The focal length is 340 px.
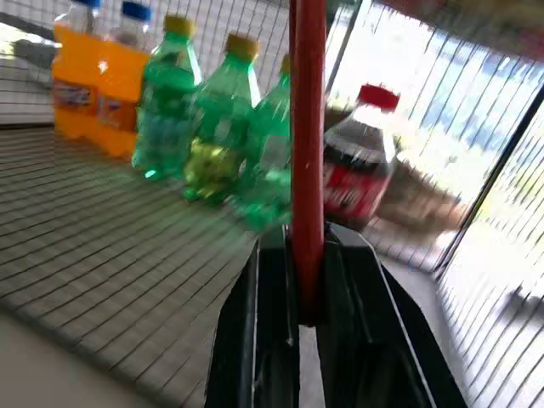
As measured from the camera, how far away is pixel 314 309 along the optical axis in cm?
7.5

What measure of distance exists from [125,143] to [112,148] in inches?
0.72

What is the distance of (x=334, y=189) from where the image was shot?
296 mm

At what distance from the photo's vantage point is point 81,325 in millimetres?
164

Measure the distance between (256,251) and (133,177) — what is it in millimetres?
285

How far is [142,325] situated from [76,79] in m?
0.323

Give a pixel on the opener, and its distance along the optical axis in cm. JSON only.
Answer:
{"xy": [306, 144], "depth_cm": 7.4}

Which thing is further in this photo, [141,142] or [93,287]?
[141,142]

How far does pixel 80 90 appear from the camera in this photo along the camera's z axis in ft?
1.234

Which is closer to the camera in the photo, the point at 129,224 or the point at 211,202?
the point at 129,224

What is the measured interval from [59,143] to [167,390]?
12.58 inches

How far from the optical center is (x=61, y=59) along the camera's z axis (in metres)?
0.370

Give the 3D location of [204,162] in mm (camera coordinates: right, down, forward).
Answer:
(-67, -41, 346)

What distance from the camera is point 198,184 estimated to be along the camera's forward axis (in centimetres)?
35.1

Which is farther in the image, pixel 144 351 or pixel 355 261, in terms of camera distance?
pixel 144 351

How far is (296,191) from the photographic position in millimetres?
76

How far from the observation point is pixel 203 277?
0.707 ft

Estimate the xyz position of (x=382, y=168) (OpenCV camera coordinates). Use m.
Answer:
(0.096, -0.029, 0.288)
